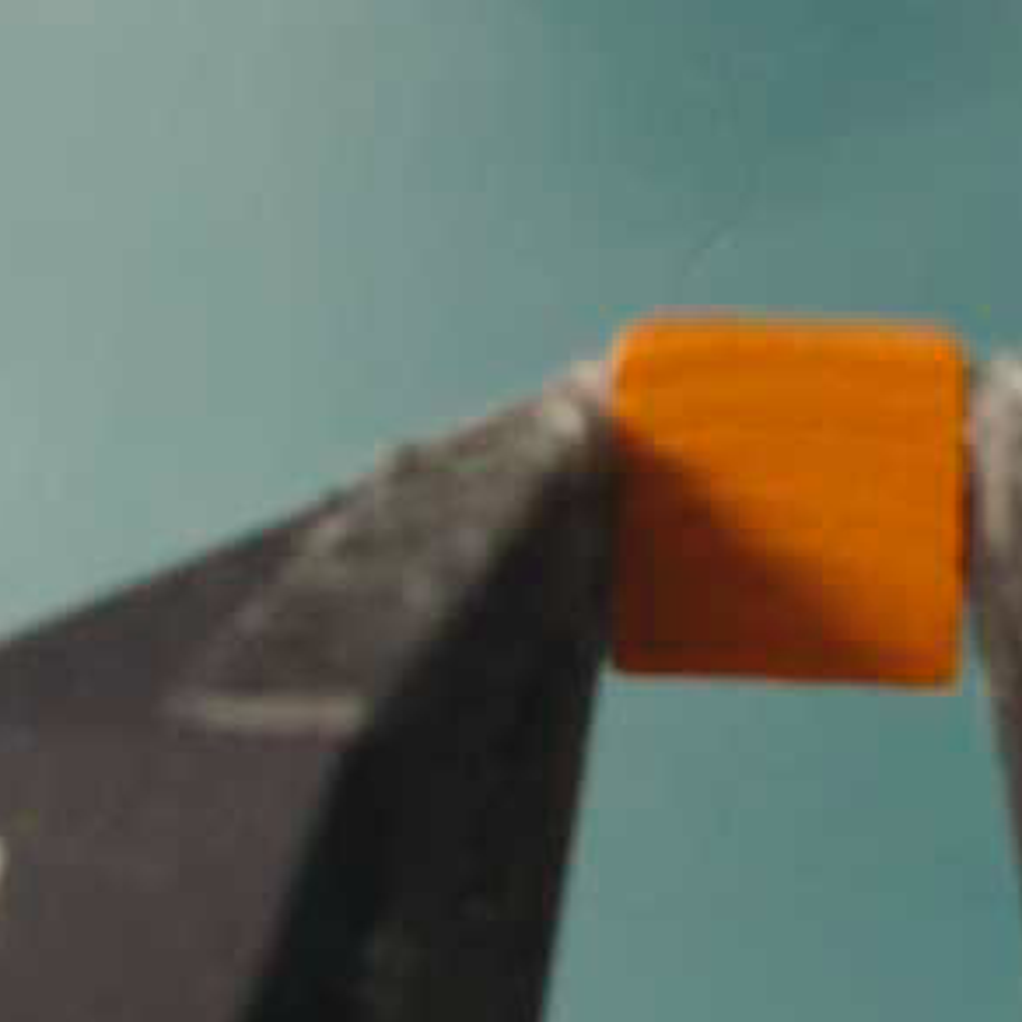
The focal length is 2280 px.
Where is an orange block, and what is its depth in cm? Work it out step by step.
Position in the image: (789, 446)
Endpoints: (789, 323), (789, 677)
Size in pixels = 677 - 323 = 354 px
Physical size ≈ 2.3 cm
Depth = focal length × physical size / size in pixels = 2280 × 2.3 / 354 = 14.8 cm
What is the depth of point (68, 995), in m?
0.068
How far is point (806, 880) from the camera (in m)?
0.273
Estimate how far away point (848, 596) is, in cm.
14.5
